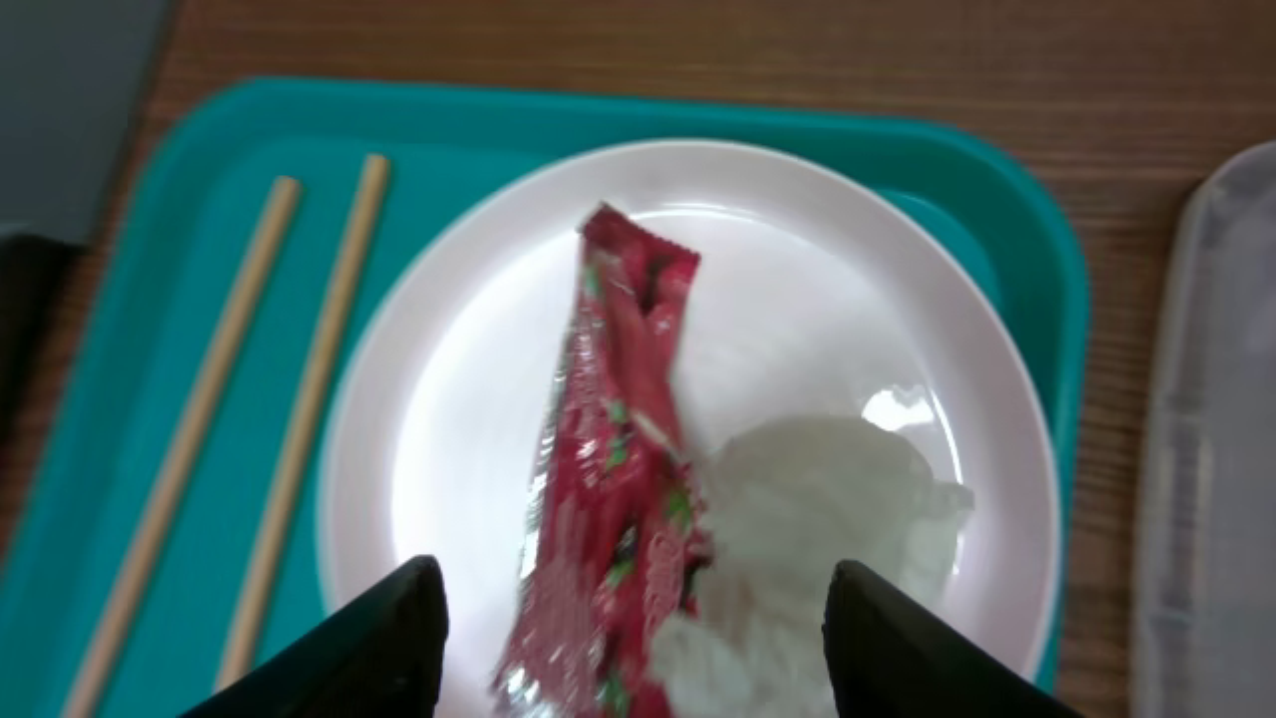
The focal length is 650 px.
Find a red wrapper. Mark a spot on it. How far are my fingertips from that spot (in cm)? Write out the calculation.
Where the fingertips would meet: at (630, 594), depth ~ 9.5 cm
Red wrapper: at (613, 541), depth ~ 15.1 cm
Ahead = object depth - fingertip depth = 15.1 - 9.5 = 5.6 cm
Right of the fingertips ~ -0.4 cm
Down from the fingertips ~ 0.8 cm
Total distance = sqrt(ahead**2 + right**2 + down**2) = sqrt(5.6**2 + (-0.4)**2 + 0.8**2) = 5.7 cm
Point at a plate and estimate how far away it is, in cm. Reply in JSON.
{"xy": [844, 326], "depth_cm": 17.1}
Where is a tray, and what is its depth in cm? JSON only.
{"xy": [463, 138], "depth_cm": 21.7}
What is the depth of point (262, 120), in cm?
23.6
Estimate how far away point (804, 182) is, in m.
0.169
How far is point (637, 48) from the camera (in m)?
0.215
